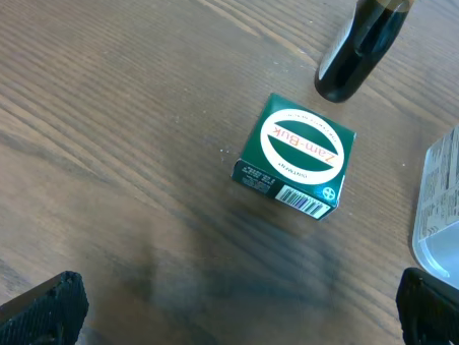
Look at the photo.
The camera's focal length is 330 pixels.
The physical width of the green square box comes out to 0.063 metres.
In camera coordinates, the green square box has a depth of 0.203 metres.
